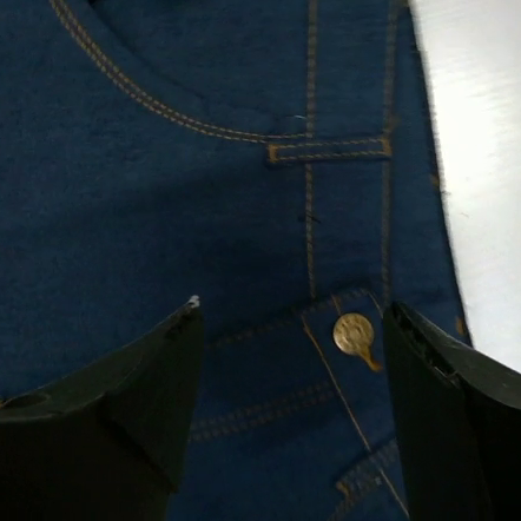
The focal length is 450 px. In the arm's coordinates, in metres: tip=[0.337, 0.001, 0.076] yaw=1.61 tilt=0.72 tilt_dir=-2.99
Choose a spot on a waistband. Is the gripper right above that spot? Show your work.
Waistband: at (354, 308)
Going straight down, the gripper lands at: (304, 268)
Gap right in the image ≈ 0.026 m
Gap up in the image ≈ -0.020 m
Image right, in the arm's axes = (cos(yaw), sin(yaw)) = (cos(1.61), sin(1.61)) = (-0.039, 0.999)
Image up, in the arm's axes = (-sin(yaw), cos(yaw)) = (-0.999, -0.039)
Move = gap right × image right + gap up × image up = 0.026 × (-0.039, 0.999) + (-0.020) × (-0.999, -0.039) = (0.019, 0.027) m
New position = tip + move = (0.337, 0.001) + (0.019, 0.027) = (0.356, 0.028) m
Length of the move = √(0.019² + 0.027²) = 0.033 m
Lined up (within 0.02 m)? 0.033 ≥ 0.02, so no
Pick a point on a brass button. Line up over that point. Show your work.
Brass button: at (355, 332)
Going straight down, the gripper lands at: (304, 268)
Gap right in the image ≈ 0.027 m
Gap up in the image ≈ -0.033 m
Image right, in the arm's axes = (cos(yaw), sin(yaw)) = (cos(1.61), sin(1.61)) = (-0.039, 0.999)
Image up, in the arm's axes = (-sin(yaw), cos(yaw)) = (-0.999, -0.039)
Move = gap right × image right + gap up × image up = 0.027 × (-0.039, 0.999) + (-0.033) × (-0.999, -0.039) = (0.032, 0.028) m
New position = tip + move = (0.337, 0.001) + (0.032, 0.028) = (0.369, 0.029) m
Length of the move = √(0.032² + 0.028²) = 0.043 m
Lined up already (within 0.02 m)? 0.043 ≥ 0.02, so no
